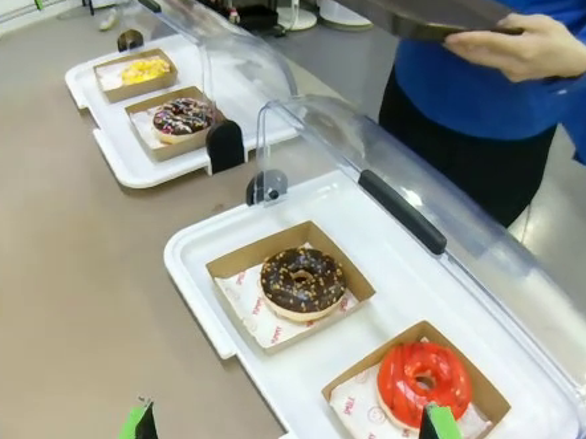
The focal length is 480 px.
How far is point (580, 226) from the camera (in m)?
1.934
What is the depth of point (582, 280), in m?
1.736
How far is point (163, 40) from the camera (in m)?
0.912
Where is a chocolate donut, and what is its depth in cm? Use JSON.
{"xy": [302, 281], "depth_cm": 51.3}
